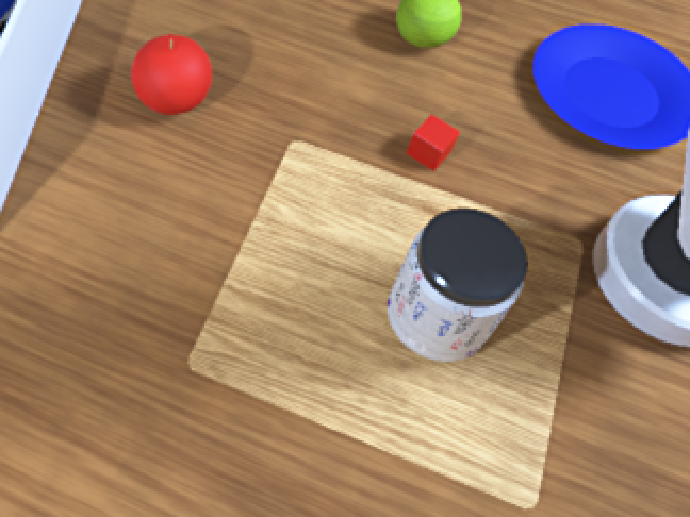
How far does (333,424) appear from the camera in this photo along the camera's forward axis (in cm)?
62.3

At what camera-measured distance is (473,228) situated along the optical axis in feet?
1.985

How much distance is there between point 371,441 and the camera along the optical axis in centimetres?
62.2

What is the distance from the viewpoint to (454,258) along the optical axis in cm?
59.0

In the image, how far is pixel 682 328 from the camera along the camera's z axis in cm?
68.5

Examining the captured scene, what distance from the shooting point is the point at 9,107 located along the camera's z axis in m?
0.637

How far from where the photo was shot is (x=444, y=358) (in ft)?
2.143

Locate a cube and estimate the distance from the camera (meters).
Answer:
[433, 143], 0.737 meters
